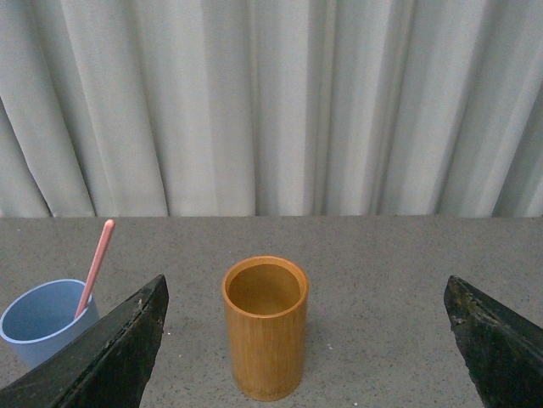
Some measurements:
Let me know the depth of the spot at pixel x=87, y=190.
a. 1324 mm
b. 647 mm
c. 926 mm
b
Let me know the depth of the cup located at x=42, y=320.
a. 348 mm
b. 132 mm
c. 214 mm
a
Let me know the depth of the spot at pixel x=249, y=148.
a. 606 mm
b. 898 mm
a
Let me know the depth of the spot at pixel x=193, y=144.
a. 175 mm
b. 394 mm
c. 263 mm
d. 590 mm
d
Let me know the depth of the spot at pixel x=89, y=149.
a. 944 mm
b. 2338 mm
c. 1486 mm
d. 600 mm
d
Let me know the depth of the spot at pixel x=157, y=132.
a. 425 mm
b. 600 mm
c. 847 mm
b
